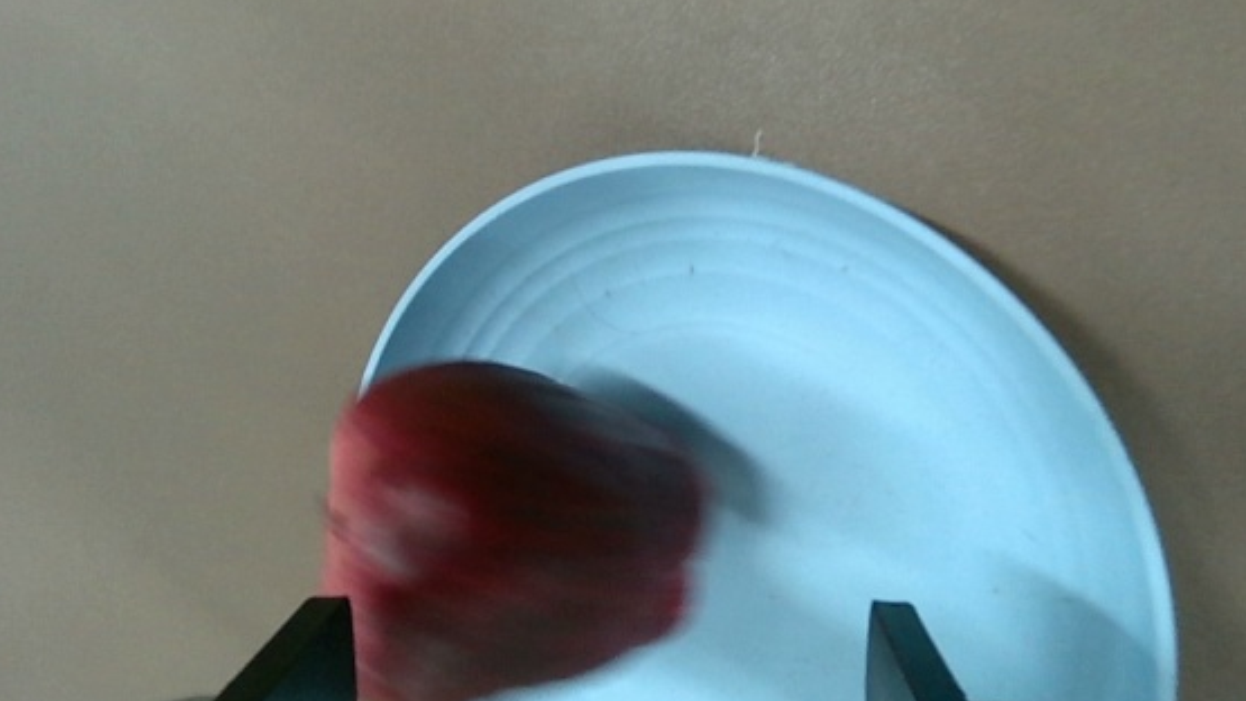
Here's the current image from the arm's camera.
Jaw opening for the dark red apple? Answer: The real width of the dark red apple is roughly 7.2 cm.
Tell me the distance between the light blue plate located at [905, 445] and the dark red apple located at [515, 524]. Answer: Straight-line distance, the light blue plate located at [905, 445] to the dark red apple located at [515, 524]: 8.6 cm.
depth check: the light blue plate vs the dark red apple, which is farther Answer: When the light blue plate and the dark red apple are compared by camera distance, the farther is the light blue plate.
